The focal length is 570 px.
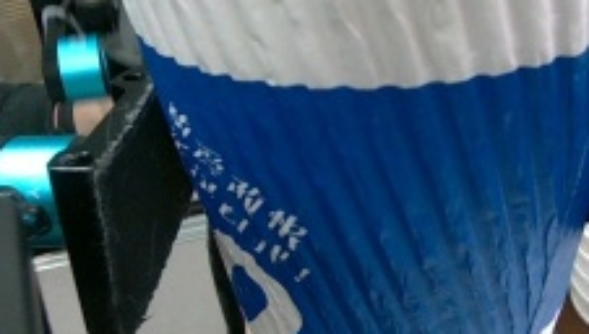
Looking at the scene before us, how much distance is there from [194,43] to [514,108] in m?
0.037

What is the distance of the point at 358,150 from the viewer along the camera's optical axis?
64 mm

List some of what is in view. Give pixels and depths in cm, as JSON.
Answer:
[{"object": "cup", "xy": [394, 9], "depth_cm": 5.3}]

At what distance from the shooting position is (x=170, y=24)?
0.064 meters

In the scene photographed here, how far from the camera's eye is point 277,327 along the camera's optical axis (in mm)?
94

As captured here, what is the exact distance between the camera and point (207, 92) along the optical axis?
6.7 centimetres

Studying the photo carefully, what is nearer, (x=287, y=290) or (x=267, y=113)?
(x=267, y=113)

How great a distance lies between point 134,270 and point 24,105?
10.66 inches

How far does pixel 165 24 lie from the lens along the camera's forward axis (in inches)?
2.56

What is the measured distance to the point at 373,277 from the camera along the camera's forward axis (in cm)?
7.8

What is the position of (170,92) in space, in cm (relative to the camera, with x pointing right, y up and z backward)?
(-1.6, 1.0, -7.4)

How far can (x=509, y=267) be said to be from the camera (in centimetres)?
7.9

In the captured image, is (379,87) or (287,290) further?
(287,290)

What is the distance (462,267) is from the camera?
76 mm

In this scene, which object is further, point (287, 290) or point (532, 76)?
point (287, 290)

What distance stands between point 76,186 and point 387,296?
0.044 metres

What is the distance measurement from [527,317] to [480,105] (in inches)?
1.75

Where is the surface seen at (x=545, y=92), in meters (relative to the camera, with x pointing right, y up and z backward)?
(0.028, 0.008, -0.061)
